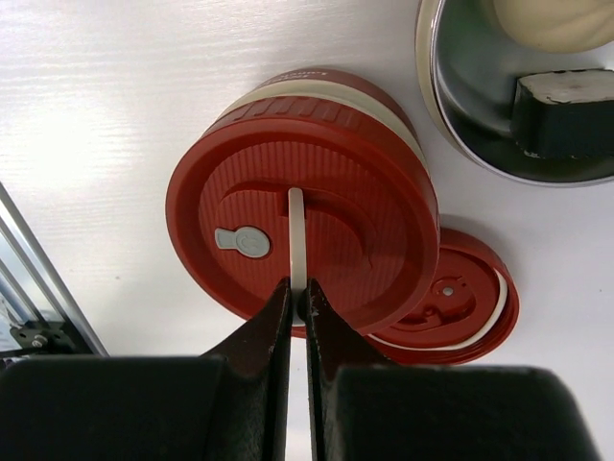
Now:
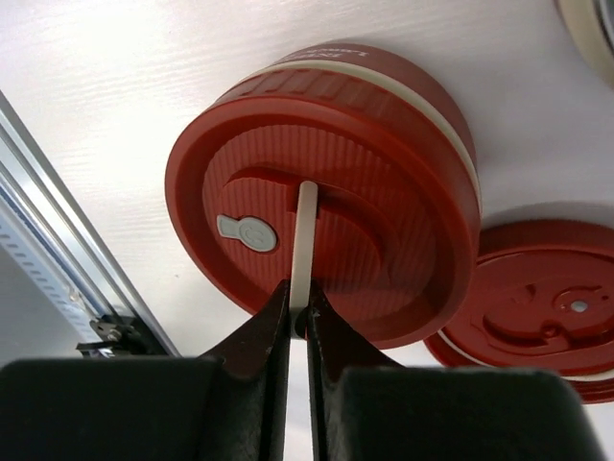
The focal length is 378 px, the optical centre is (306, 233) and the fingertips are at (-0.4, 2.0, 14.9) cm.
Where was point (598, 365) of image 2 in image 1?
[459, 336]
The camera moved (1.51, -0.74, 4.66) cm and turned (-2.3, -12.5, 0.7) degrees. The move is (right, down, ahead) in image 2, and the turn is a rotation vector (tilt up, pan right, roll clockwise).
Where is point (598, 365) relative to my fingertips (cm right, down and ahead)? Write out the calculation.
Same point in image 1: (459, 336)
Lens distortion: small
Corrected for the turn = (459, 336) rotated by (2.3, 12.5, -0.7) degrees = (565, 329)
Shift in y = 329 - 365 = -36 px
Pixels from centre = 329 - 233 = 96 px
Depth = (focal length * move down - pixels from centre * move ahead) / shift = (378 * (-0.74) - 96 * 4.66) / (-36) = (-279.72 - 447.36) / (-36) = -727.08 / (-36) = 20.2 cm
Right of the camera ≈ 15.8 cm
Down from the camera ≈ 7.1 cm
From the fingertips = (right, down, depth) - fingertips = (15.8, 7.1, 20.2) - (-0.4, 2.0, 14.9) = (16.2, 5.1, 5.3) cm
Between the fingers? no
